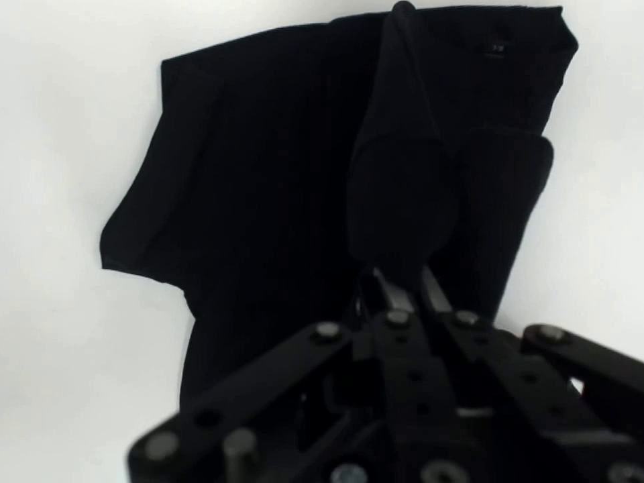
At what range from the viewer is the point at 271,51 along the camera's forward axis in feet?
1.158

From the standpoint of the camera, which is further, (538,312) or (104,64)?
(538,312)

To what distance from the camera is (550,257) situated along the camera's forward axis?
16.47 inches

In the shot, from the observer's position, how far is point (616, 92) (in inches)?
14.94

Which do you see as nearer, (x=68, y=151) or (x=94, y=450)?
(x=68, y=151)

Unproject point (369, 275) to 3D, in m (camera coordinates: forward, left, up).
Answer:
(0.168, -0.016, -0.012)

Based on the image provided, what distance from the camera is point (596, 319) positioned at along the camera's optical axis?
0.441m

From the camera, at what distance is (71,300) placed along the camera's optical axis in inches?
15.69

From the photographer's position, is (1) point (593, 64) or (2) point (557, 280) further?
(2) point (557, 280)

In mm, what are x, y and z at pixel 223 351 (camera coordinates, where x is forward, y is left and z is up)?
(413, 83, -93)

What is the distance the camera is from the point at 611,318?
1.449ft

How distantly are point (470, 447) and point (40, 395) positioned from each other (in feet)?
1.471

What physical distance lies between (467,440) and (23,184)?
15.29 inches

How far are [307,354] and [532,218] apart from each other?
344 millimetres

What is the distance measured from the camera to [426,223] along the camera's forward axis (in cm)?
16.7

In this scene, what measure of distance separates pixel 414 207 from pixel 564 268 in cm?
31.1

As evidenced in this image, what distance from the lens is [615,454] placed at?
7.8 centimetres

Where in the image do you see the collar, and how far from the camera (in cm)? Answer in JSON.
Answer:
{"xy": [498, 46], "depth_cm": 35.6}
